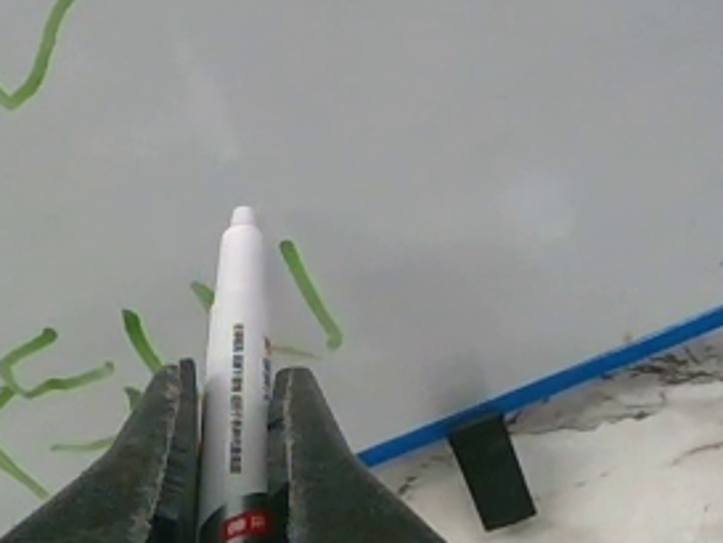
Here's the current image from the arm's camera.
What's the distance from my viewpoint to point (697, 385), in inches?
approx. 10 inches
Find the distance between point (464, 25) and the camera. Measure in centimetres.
approx. 18 centimetres
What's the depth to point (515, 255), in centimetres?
approx. 22 centimetres
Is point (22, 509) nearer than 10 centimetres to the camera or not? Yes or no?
no
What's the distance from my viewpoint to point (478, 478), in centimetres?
approx. 24 centimetres
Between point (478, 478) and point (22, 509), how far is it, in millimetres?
approx. 106 millimetres
